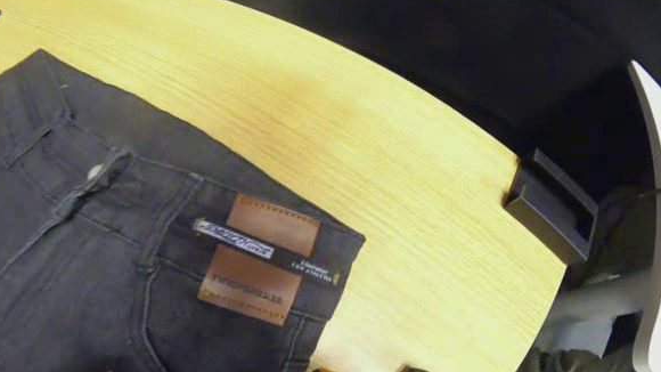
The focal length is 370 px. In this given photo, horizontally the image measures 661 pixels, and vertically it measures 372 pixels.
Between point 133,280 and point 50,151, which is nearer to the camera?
point 133,280

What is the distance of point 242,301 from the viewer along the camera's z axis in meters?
0.165

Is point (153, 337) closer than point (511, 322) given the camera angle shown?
Yes

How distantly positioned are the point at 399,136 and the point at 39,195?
237 mm

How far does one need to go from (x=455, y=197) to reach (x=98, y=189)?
8.82 inches

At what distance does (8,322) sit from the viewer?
122 mm

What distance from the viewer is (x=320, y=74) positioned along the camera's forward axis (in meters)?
0.260

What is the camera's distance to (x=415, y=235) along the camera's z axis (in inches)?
8.53

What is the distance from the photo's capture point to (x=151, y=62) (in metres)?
0.236

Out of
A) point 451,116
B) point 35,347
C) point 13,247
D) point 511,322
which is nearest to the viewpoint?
point 35,347

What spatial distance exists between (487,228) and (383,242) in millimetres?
82

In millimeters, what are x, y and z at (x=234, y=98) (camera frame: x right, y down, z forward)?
(-61, -68, 233)

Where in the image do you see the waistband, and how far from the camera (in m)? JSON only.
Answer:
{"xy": [206, 195], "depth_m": 0.187}

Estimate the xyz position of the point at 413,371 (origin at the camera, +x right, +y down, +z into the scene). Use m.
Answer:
(0.054, 0.110, 0.174)

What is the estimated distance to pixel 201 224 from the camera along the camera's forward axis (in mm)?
178

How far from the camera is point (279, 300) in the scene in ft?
0.562

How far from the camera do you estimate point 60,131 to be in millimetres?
187

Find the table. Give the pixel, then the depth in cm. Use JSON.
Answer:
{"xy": [389, 148], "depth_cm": 24.1}

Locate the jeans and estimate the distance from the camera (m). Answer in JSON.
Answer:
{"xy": [47, 286], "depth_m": 0.139}

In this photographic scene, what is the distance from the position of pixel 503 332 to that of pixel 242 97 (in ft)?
0.810
